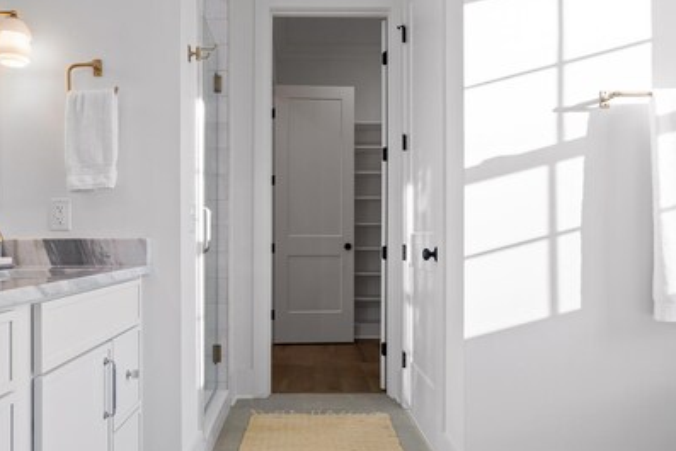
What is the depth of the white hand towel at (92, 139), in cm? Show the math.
Opposite edges: (93, 88), (93, 190)
Real span ≈ 34.8 cm
Span in pixels = 190 - 88 = 102 px
Focal length ≈ 620 px
Depth = focal length * real span / span in pixels = 620 * 34.8 / 102 = 211.5 cm
